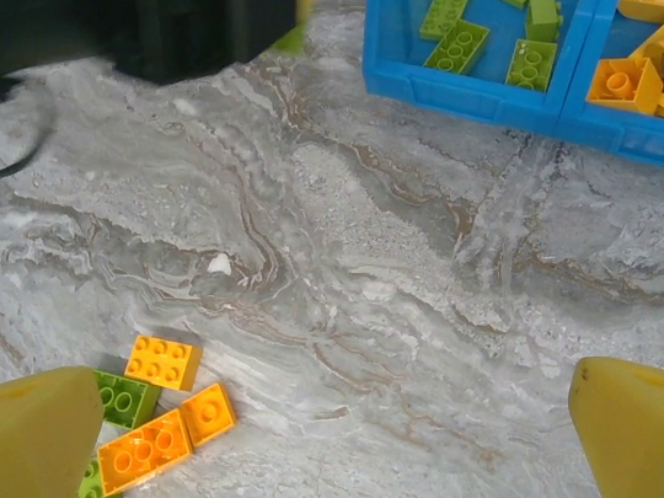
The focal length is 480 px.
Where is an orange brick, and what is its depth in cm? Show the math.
Location: (165, 363)
Opposite edges: (132, 353), (196, 372)
Apparent span = sqrt((196 - 132)**2 + (372 - 353)**2) = 67 px
Actual span ~ 5.1 cm
Distance = focal length * actual span / apparent span = 480 * 5.1 / 67 = 36.5 cm
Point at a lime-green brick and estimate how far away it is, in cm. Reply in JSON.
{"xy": [529, 70], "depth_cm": 38.9}
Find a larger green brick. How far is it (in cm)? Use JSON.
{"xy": [129, 400], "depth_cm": 35.2}
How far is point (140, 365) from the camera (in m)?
0.354
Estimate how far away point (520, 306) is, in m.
0.335
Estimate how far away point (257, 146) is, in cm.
44.3
